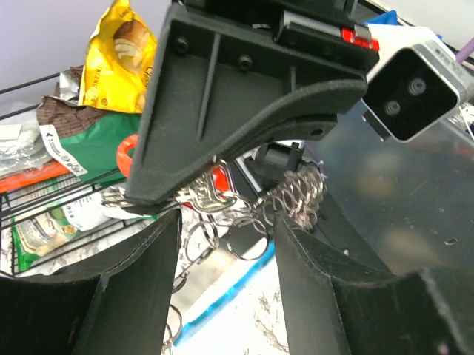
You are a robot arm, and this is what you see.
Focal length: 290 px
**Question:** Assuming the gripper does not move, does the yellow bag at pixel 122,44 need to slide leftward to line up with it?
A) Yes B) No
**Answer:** B

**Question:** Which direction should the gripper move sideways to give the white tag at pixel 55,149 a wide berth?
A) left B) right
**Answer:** B

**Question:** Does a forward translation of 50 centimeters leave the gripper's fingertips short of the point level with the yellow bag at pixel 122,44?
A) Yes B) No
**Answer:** B

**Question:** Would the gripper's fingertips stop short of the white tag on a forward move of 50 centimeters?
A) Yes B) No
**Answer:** B

